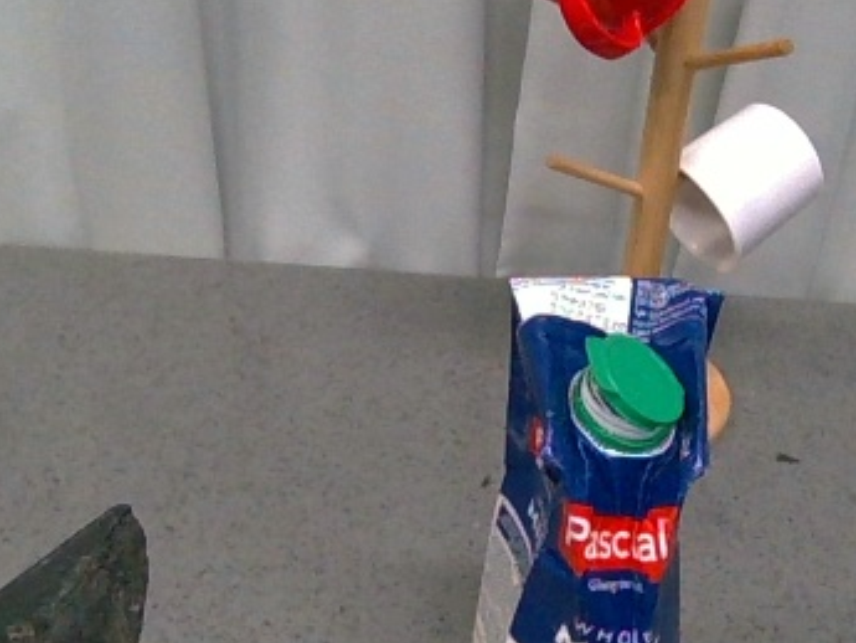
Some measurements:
**Question:** Do we move right or left to line up with the small white cup @ (750, 172)?
**Answer:** Right.

**Question:** State the lateral offset of the wooden mug tree with respect to the gripper tips. A rough figure will do.
**Answer:** Right: 94 mm.

